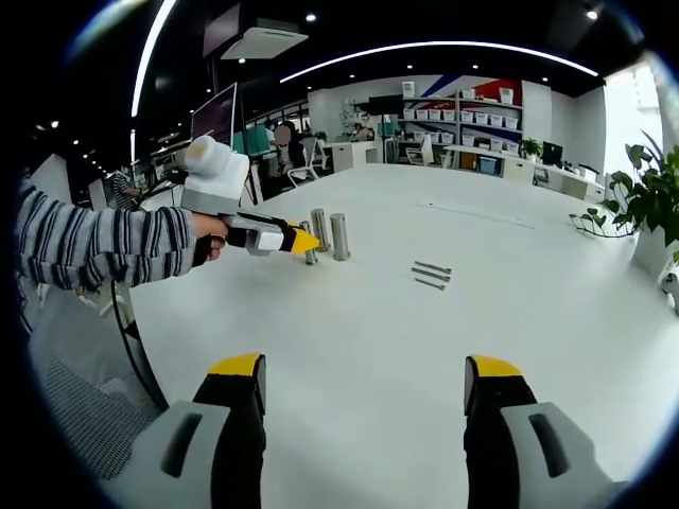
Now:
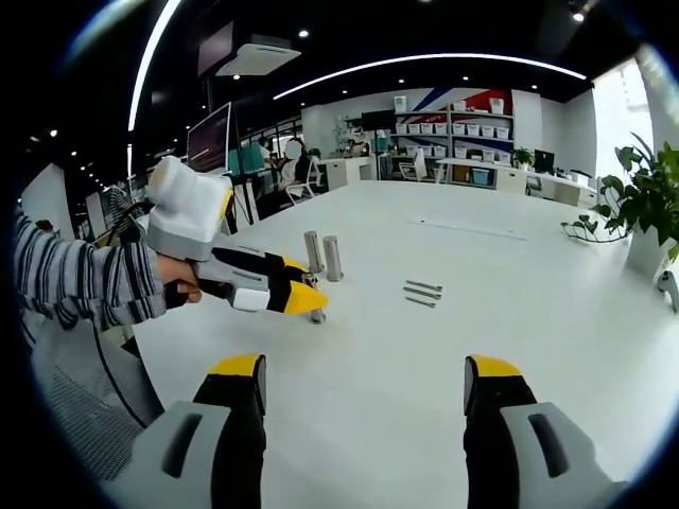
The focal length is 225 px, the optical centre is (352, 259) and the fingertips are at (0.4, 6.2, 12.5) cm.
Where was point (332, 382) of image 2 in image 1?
[335, 363]
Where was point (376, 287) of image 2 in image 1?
[383, 268]
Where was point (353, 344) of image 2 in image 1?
[359, 324]
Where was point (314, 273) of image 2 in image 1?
[319, 252]
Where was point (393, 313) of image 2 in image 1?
[400, 294]
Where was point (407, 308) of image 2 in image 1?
[415, 290]
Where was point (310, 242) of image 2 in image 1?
[316, 220]
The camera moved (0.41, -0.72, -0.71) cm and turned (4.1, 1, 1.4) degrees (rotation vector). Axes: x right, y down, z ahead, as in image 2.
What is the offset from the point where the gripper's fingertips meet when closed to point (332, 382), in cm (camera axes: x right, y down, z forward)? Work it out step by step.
In image 1: (335, 363)
Lens distortion: too large to triangulate
Depth by eye ≈ 18.0 cm
Right of the camera ≈ -1.8 cm
Down from the camera ≈ 11.0 cm
Offset = (right, down, depth) - fingertips = (-1.8, 11.0, 18.0) - (0.4, 6.2, 12.5) = (-2.2, 4.8, 5.5) cm
Between the fingers? no
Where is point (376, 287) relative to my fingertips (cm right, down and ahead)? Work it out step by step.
In image 1: (383, 268)
Lens distortion: small
Without the rotation = (383, 268) rotated by (-4.1, -1, -1.4) degrees = (380, 283)
Disparity in x = 380 - 376 = 4 px, too small to triangulate
Depth by eye ≈ 30.6 cm
Right of the camera = (x - centre x) · depth / focal length = (376 - 352) · 30.6 / 225 = 3.3 cm
Down from the camera = (y - centre y) · depth / focal length = (287 - 259) · 30.6 / 225 = 3.8 cm
Offset = (right, down, depth) - fingertips = (3.3, 3.8, 30.6) - (0.4, 6.2, 12.5) = (2.9, -2.4, 18.1) cm
Between the fingers? no
